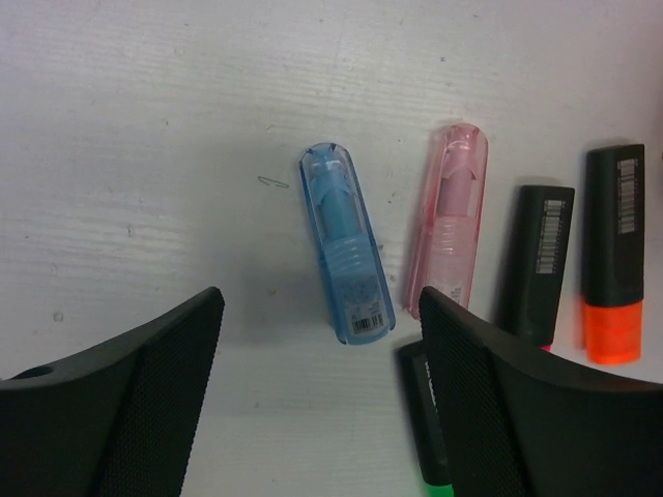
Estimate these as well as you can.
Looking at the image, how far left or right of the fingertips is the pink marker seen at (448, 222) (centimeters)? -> right 5.4
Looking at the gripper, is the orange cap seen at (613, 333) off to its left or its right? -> right
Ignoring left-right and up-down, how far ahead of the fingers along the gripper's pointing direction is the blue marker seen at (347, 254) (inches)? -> 1.1
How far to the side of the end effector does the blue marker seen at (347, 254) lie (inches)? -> right 0.5
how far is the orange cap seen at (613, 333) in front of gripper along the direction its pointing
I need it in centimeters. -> 1.7
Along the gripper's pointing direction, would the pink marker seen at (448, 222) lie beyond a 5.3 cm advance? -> No
